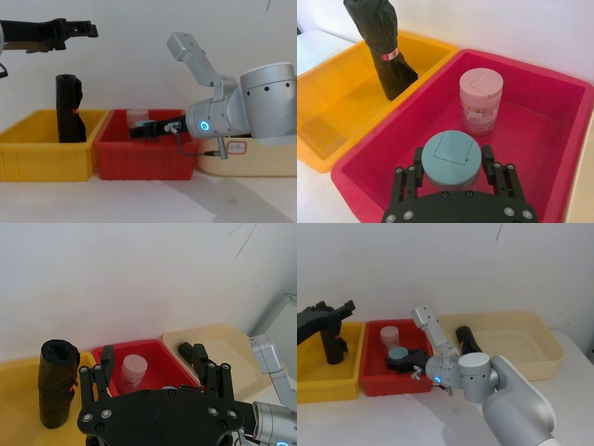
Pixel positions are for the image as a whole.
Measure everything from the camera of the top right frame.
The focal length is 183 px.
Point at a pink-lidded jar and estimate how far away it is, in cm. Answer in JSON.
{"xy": [480, 99], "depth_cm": 19.8}
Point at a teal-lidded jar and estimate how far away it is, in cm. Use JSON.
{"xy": [449, 157], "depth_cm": 15.0}
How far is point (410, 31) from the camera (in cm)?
34.3
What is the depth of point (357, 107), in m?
0.313
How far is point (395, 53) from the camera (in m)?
0.252
